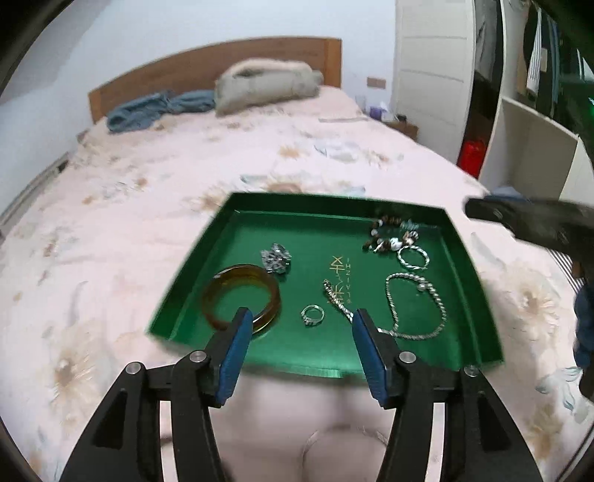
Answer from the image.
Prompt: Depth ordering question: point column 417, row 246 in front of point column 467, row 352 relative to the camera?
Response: no

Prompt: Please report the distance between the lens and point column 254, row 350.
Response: Maybe 176 millimeters.

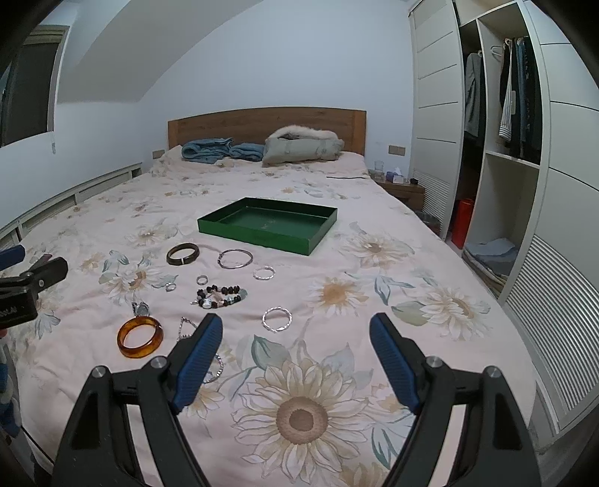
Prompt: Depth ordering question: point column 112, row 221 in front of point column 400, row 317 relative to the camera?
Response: no

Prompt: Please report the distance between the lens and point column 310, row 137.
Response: Maybe 1485 millimeters.

